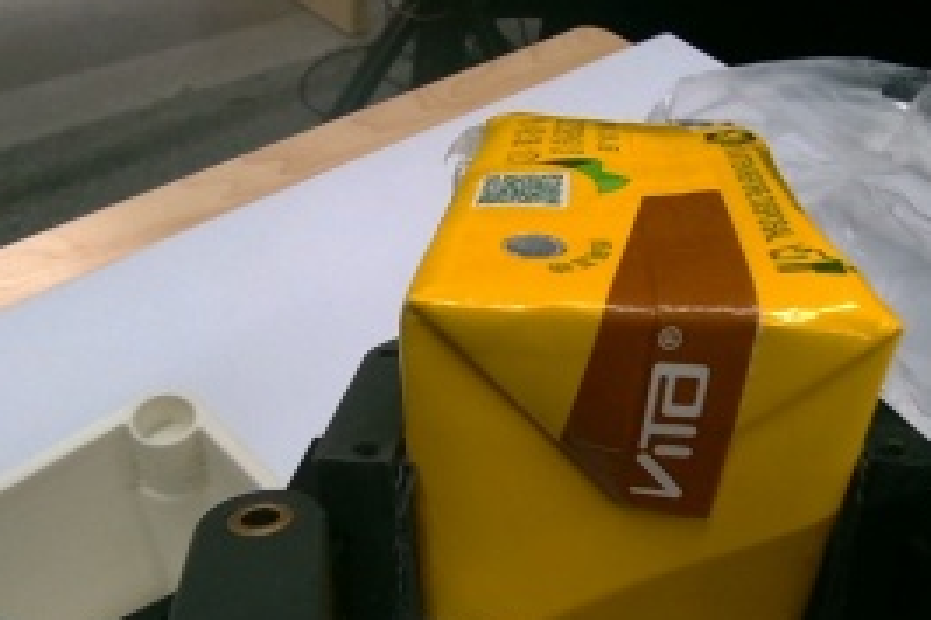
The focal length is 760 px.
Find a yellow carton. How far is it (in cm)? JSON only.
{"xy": [652, 338], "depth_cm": 6.6}
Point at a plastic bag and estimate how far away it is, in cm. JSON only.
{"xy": [897, 162], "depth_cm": 45.1}
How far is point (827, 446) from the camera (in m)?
0.071
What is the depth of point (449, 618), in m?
0.083
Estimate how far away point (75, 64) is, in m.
1.553
